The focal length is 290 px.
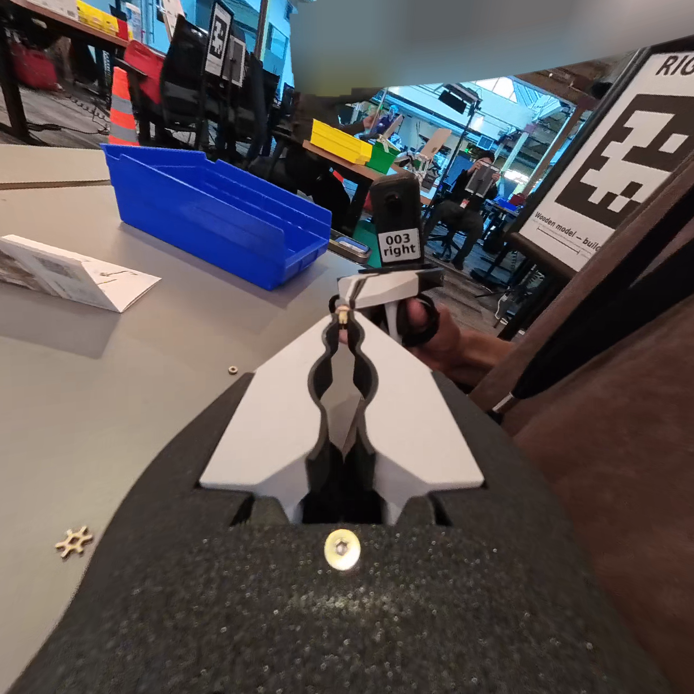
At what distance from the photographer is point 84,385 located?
0.239 meters

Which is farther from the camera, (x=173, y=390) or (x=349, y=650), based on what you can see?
(x=173, y=390)

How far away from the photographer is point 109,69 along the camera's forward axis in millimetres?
3642

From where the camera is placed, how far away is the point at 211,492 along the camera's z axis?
62mm

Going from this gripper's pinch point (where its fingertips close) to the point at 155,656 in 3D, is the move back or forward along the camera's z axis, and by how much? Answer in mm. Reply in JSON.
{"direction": "back", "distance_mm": 114}

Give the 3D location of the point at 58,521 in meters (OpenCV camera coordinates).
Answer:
(-0.171, 0.103, 0.172)

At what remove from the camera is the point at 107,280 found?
1.114 ft

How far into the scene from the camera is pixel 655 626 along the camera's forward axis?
11.8 cm

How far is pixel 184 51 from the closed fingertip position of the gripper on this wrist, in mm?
3035

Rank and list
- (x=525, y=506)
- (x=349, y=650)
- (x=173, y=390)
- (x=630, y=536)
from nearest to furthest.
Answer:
(x=349, y=650)
(x=525, y=506)
(x=630, y=536)
(x=173, y=390)

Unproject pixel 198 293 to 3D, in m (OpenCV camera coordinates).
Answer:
(-0.198, -0.072, 0.388)

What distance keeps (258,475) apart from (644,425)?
0.194m

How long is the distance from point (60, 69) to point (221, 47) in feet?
13.413

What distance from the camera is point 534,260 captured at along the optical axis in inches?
20.23

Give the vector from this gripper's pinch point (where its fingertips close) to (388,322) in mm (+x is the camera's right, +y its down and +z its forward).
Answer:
(29, -3, 49)

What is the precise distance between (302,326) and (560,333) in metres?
0.299

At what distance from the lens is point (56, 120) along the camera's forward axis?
2.609 metres

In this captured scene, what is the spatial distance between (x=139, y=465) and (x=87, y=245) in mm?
337

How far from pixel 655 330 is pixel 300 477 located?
0.701 feet

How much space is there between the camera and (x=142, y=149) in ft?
1.464

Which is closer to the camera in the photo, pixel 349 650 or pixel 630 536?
pixel 349 650

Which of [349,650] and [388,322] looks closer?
[349,650]

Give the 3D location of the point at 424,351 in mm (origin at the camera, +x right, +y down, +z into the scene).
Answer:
(78, 4, 291)

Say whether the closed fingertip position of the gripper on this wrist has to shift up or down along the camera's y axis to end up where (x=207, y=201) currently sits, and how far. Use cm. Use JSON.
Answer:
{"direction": "up", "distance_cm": 18.2}

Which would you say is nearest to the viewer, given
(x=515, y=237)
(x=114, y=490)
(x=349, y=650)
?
(x=349, y=650)

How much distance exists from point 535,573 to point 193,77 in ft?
10.882

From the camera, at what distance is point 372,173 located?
1.509 m
